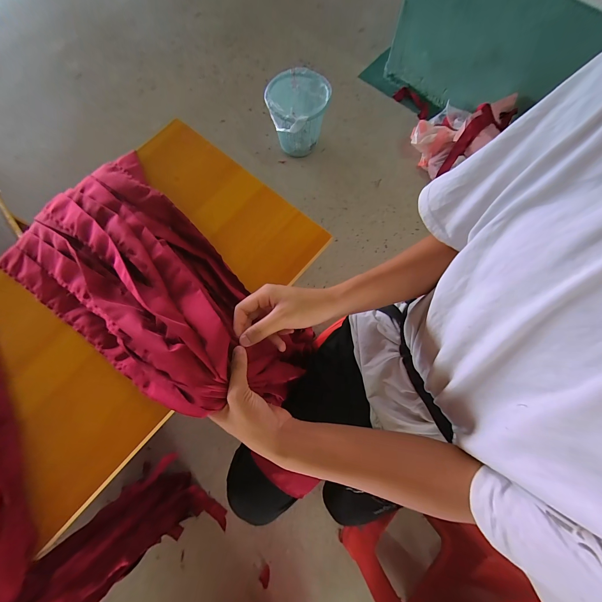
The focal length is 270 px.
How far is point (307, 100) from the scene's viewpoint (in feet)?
4.15

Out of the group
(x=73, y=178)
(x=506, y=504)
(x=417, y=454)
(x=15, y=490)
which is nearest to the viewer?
(x=506, y=504)

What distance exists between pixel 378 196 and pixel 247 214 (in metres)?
1.03

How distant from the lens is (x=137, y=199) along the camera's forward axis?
0.44m

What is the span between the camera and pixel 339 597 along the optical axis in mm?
932

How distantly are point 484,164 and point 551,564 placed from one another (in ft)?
1.14

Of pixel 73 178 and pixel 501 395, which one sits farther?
pixel 73 178

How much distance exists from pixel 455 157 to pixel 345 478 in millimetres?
1360

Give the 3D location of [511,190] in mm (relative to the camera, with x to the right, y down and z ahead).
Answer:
(170, -90, 220)

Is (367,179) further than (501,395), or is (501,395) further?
(367,179)

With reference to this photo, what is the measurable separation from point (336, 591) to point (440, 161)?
68.72 inches

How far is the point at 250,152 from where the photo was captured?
1.42 meters

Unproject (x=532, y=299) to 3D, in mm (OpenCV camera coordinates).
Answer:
(172, -1, 202)

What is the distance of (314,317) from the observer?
0.35 m

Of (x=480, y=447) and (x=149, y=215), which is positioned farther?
(x=149, y=215)

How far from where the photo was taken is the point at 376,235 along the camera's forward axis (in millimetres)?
1256

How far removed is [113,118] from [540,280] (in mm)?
2167

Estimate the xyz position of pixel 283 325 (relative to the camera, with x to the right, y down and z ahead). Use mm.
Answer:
(-22, 30, 335)

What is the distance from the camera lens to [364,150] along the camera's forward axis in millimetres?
1416

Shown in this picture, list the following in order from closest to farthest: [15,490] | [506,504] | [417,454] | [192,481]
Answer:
[506,504], [417,454], [15,490], [192,481]

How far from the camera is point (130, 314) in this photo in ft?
1.13

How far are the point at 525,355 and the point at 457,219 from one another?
0.17 m

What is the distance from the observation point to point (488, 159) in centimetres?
26.2
